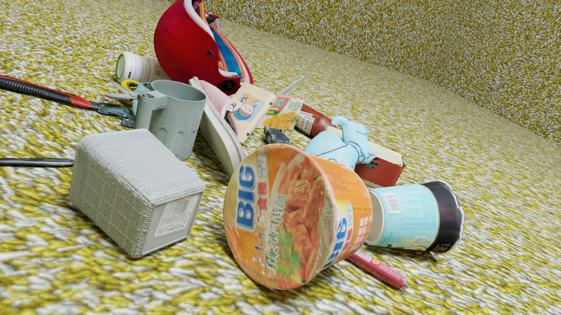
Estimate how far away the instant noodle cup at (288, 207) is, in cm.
45.5
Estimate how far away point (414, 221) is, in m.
0.527
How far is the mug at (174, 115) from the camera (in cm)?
60.2
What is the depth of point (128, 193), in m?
0.390
